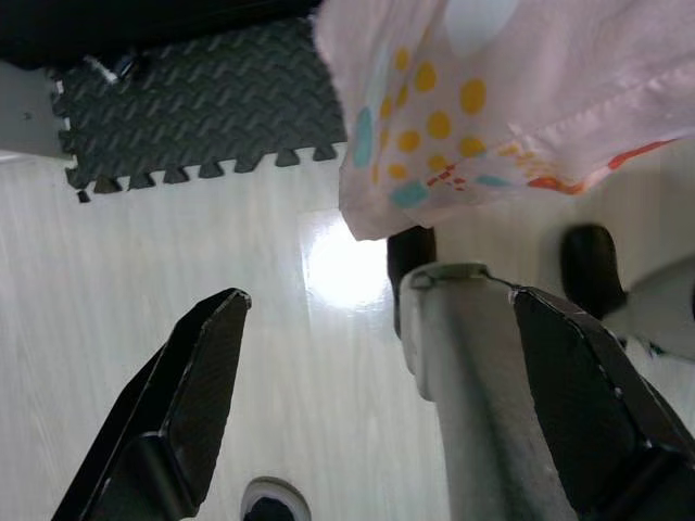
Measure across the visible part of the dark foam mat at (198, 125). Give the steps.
Physical size ≈ 18.0 cm
Endpoints: (177, 44), (212, 177)
Apparent size = √((212 − 177)² + (177 − 44)²) = 138 px
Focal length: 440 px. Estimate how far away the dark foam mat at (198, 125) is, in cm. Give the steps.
Depth = focal length × physical size / apparent size = 440 × 18.0 / 138 = 57.4 cm
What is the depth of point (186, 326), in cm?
8.6
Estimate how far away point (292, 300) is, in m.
0.675
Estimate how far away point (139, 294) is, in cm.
70.3
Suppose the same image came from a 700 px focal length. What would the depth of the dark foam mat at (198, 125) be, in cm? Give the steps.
Depth = focal length × physical size / apparent size = 700 × 18.0 / 138 = 91.3 cm
